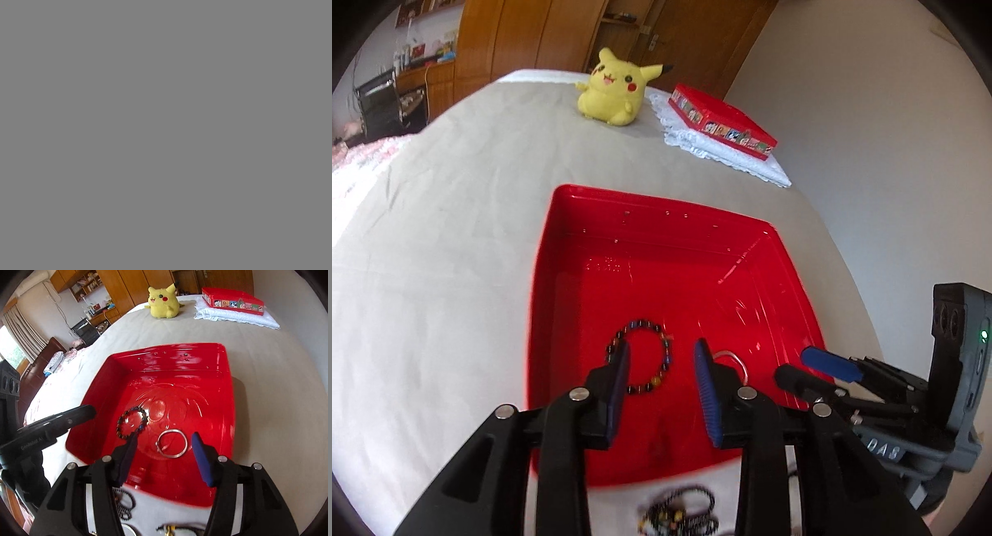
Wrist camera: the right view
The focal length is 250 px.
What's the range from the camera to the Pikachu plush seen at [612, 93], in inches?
14.3 in or so.

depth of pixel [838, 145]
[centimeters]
Close to 93.0 cm.

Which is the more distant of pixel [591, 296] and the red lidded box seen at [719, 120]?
The farther one is the red lidded box seen at [719, 120].

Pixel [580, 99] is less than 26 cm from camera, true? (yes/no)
no

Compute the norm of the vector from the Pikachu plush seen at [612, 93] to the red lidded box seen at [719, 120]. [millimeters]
Around 240 mm.

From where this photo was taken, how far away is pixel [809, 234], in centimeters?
It's 47.7 cm away.

